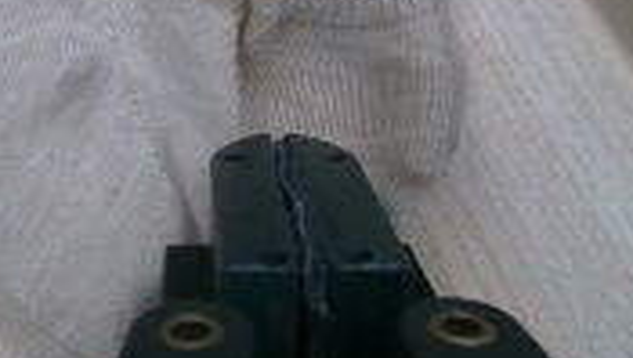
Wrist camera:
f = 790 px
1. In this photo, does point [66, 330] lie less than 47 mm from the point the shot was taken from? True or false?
false
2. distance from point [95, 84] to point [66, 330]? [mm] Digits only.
35
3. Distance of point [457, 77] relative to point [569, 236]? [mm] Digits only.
29
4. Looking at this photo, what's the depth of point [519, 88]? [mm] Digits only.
123
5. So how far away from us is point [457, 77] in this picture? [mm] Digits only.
111
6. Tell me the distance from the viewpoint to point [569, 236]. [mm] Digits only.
119
